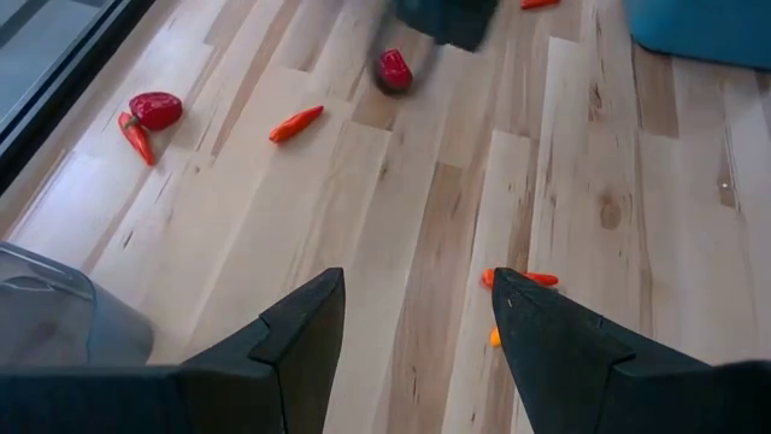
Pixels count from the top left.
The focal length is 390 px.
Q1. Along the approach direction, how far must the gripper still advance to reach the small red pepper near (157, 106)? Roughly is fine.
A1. About 23 cm.

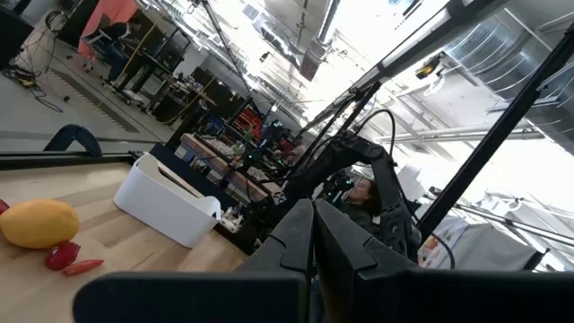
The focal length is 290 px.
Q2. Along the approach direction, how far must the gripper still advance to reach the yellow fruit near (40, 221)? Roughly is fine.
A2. About 18 cm.

